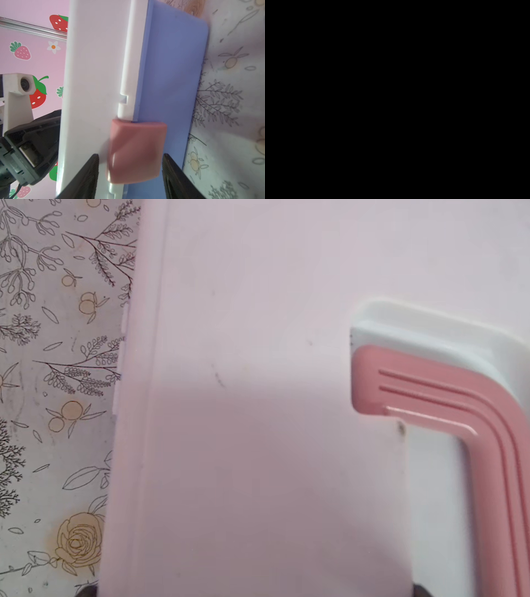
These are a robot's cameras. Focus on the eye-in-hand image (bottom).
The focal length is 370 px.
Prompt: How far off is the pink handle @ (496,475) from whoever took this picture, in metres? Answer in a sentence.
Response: Relative to the camera, the pink handle @ (496,475) sits at a depth of 0.107 metres.

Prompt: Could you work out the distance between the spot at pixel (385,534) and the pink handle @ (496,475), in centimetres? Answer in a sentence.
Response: distance from the spot at pixel (385,534) to the pink handle @ (496,475) is roughly 4.2 centimetres

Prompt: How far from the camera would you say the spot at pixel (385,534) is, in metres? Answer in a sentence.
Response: In this image, the depth of the spot at pixel (385,534) is roughly 0.090 metres.

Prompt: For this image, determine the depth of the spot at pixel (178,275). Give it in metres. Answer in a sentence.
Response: Along the camera's viewing axis, the spot at pixel (178,275) is 0.095 metres out.

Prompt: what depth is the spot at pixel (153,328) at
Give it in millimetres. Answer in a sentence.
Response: From the lens, the spot at pixel (153,328) is about 91 millimetres away.

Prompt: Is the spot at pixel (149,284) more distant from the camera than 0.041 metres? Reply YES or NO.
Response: YES

